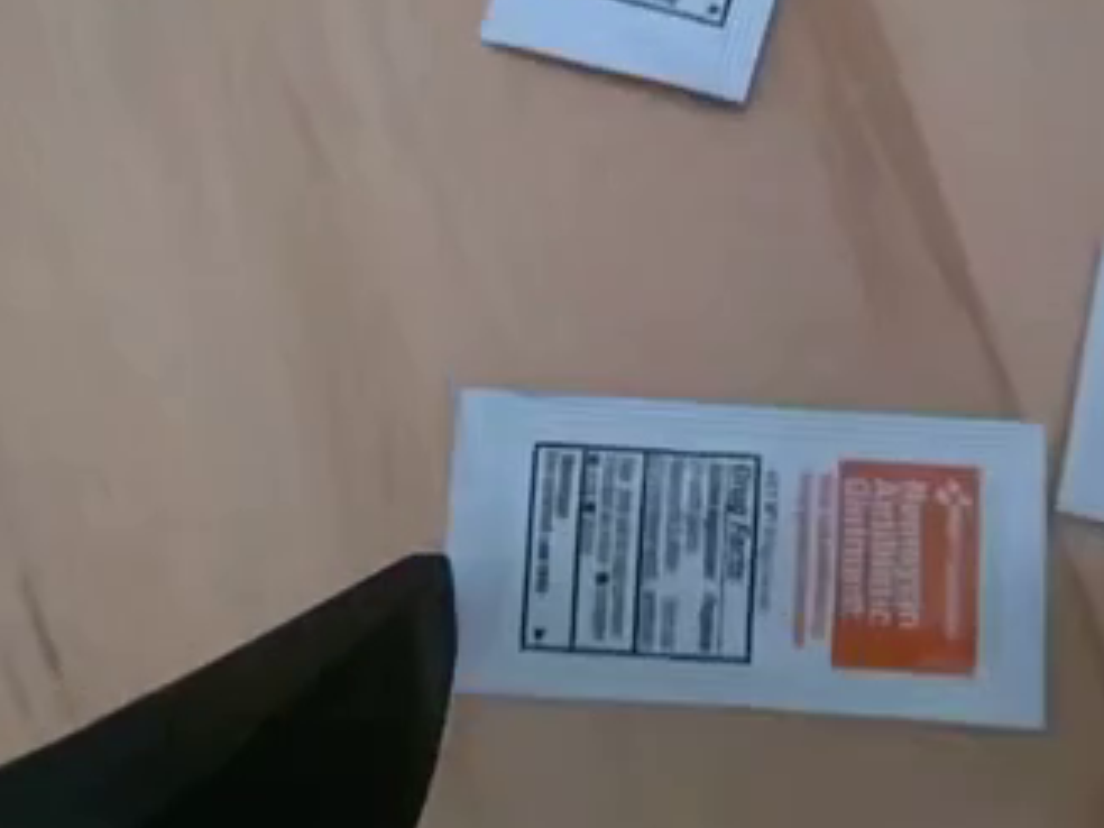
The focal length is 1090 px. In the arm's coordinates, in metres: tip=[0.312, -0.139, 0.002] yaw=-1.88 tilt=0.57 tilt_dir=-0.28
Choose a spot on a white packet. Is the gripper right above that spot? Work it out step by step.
White packet: pixel (721, 557)
Going straight down, the gripper lands at: (803, 613)
Gap right in the picture ≈ -0.008 m
Gap up in the picture ≈ 0.006 m
Picture right, in the arm's axes = (cos(yaw), sin(yaw)) = (cos(-1.88), sin(-1.88)) = (-0.304, -0.953)
Picture up, in the arm's axes = (-sin(yaw), cos(yaw)) = (0.953, -0.304)
Move = gap right × picture right + gap up × picture up = -0.008 × (-0.304, -0.953) + 0.006 × (0.953, -0.304) = (0.008, 0.006) m
New position = tip + move = (0.312, -0.139) + (0.008, 0.006) = (0.320, -0.133) m
Distance to move = √(0.008² + 0.006²) = 0.010 m
Lined up (within 0.02 m)? 0.010 < 0.02, so yes
